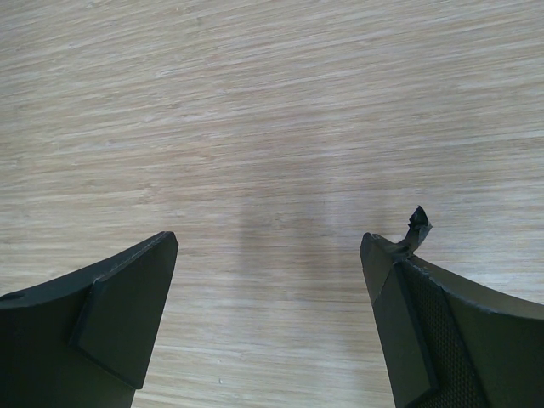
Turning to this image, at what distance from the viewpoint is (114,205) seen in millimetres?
263

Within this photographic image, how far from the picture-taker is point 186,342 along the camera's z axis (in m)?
0.231

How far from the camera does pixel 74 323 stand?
0.248 ft

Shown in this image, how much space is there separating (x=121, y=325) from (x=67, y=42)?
1.007 feet

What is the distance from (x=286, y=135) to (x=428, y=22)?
11.3 cm

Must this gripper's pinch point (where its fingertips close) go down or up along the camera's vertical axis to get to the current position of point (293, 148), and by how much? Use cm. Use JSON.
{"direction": "up", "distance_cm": 5.5}

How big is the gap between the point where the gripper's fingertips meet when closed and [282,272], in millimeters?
72

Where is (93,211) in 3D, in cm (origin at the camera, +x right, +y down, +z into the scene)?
(-14.5, 0.6, 26.8)

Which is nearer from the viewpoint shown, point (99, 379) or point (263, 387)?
point (99, 379)

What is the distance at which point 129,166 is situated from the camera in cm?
26.3

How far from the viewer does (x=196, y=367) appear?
0.226 m

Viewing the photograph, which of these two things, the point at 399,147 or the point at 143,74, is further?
the point at 143,74

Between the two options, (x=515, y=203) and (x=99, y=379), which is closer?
(x=99, y=379)

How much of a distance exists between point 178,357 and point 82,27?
0.293 m

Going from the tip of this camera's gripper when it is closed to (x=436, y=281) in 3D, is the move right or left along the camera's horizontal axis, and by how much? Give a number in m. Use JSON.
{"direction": "right", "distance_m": 0.048}

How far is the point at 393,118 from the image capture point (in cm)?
20.7

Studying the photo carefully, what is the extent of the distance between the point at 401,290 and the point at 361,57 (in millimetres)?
166

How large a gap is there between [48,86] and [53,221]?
12.6 centimetres

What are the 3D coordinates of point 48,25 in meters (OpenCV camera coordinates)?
(-0.211, -0.168, 0.310)

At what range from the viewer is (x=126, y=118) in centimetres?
26.9

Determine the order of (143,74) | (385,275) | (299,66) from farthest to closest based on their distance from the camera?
(143,74) → (299,66) → (385,275)

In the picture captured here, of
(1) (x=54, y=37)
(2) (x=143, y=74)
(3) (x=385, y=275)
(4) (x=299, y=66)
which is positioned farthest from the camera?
(1) (x=54, y=37)

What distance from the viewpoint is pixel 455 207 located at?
19.1 cm

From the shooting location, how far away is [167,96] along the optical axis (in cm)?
25.9

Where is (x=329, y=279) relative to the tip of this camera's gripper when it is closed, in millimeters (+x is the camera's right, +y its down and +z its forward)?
(38, 29, 58)

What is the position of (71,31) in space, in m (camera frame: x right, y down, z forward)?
(-0.183, -0.156, 0.299)

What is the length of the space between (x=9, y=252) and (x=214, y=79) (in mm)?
237
